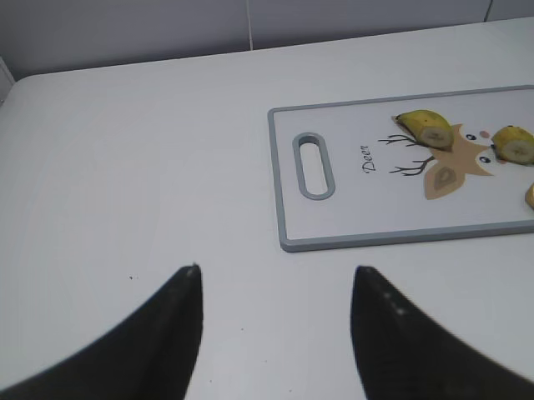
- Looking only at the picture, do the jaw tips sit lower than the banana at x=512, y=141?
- yes
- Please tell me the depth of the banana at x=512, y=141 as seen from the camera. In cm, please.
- ~45.0 centimeters
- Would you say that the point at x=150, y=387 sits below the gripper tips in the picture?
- yes
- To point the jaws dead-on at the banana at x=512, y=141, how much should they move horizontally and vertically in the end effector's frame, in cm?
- 26.1 centimeters to the right, then 3.7 centimeters down
